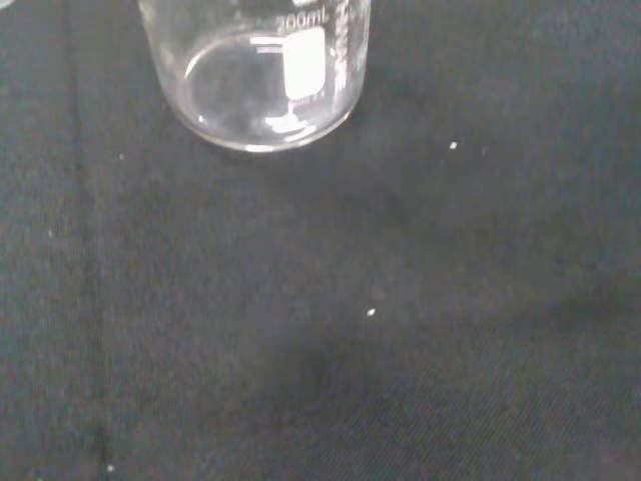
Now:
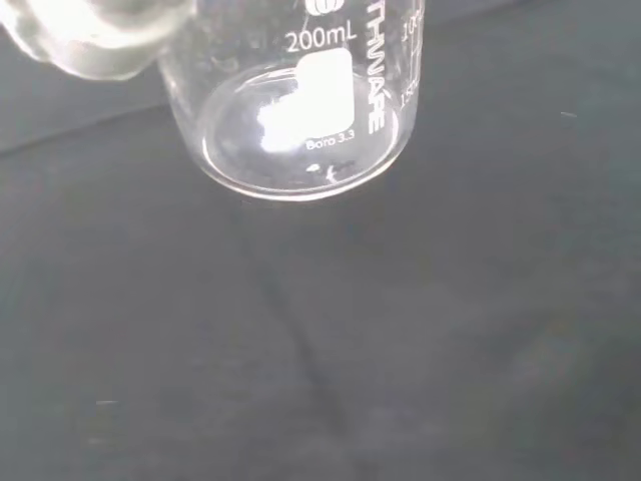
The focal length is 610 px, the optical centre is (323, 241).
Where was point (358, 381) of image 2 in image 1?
[123, 127]
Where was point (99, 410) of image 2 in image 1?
out of view
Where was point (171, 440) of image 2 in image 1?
out of view
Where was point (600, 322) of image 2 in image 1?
[364, 111]
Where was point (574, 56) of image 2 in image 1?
out of view
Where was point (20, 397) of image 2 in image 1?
out of view
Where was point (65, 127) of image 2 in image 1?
out of view
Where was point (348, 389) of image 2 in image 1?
[111, 132]
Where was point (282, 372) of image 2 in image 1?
[55, 106]
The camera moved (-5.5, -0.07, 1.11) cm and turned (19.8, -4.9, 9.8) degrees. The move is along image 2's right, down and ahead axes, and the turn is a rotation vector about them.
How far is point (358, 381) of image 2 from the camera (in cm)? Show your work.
In image 1: (123, 127)
Lens distortion: small
Without the rotation = (123, 127) rotated by (-19.8, 4.9, -9.8) degrees = (181, 370)
Disparity in x = 181 − 358 = -177 px
Pixels from centre = 181 − 323 = -142 px
Depth = (focal length × move right − pixels from centre × move ahead) ÷ disparity = (610 × (-5.5) − (-142) × 1.11) ÷ (-177) = (-3355 − (-157.62)) ÷ (-177) = -3197.38 ÷ (-177) = 18.1 cm
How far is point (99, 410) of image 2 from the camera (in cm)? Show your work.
In image 1: out of view, so can't triangulate
Depth by eye ≈ 19.1 cm
